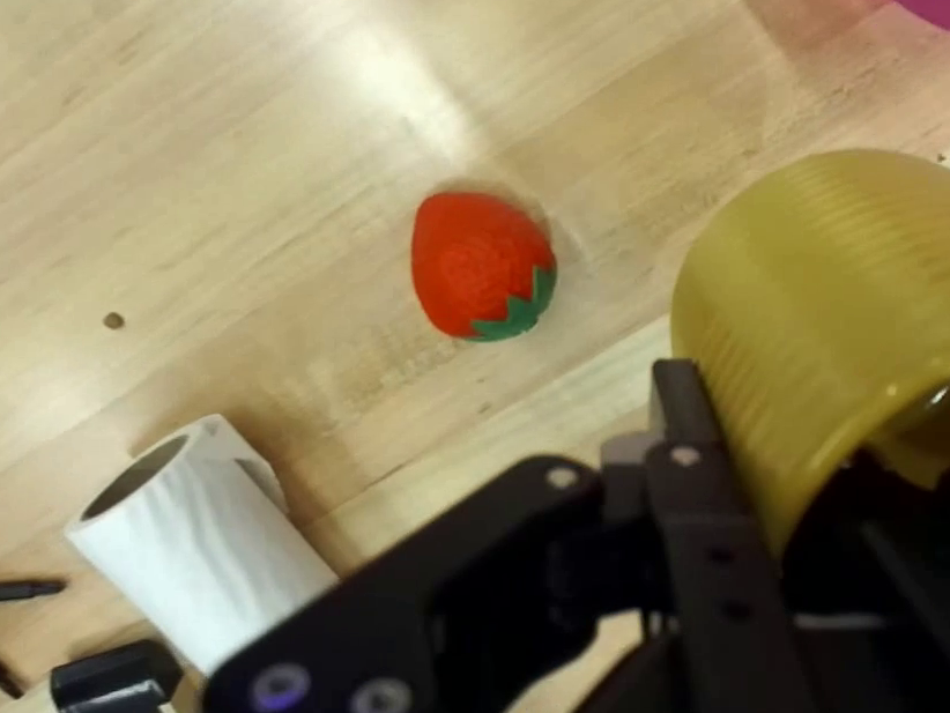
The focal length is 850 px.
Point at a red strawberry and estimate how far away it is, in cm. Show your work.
Location: (470, 265)
Opposite edges: (483, 193), (483, 341)
Apparent span = 341 - 193 = 148 px
Physical span ≈ 4.6 cm
Distance from the camera = focal length * physical span / apparent span = 850 * 4.6 / 148 = 26.4 cm
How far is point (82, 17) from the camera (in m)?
0.261
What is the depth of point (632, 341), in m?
0.308
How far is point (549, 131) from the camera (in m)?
0.280
